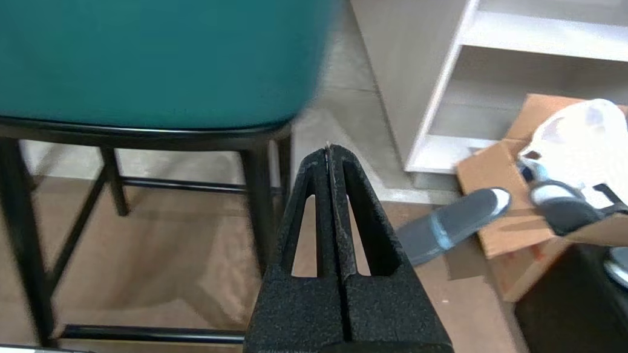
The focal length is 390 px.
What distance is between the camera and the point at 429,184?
1097 mm

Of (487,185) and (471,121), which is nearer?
(487,185)

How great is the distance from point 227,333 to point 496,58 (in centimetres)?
105.5

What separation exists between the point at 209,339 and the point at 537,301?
634mm

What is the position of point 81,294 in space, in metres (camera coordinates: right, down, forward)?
(-0.463, 0.234, 0.750)

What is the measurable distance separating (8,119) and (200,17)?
18.9cm

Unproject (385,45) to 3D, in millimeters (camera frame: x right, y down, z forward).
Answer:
(234, -430, 1282)

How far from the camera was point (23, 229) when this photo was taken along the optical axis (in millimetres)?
444

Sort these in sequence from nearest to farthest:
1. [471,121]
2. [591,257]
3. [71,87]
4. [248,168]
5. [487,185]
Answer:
[71,87], [248,168], [591,257], [487,185], [471,121]

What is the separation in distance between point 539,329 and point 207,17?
83.7 centimetres

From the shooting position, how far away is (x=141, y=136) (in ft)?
1.00

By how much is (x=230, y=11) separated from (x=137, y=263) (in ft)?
2.41

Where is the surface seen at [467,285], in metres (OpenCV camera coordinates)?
(0.346, 0.246, 0.890)

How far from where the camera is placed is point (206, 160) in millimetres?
1074

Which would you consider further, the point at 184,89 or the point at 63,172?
the point at 63,172

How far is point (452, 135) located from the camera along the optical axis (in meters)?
1.14

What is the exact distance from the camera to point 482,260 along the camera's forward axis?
0.94 metres

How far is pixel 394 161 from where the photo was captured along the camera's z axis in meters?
1.19

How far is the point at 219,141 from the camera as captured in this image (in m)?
0.32

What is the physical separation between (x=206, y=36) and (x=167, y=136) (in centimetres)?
10.2

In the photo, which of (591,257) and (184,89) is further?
(591,257)

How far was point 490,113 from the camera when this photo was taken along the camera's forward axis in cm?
124.4

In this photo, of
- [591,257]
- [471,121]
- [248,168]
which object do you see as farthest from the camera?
[471,121]
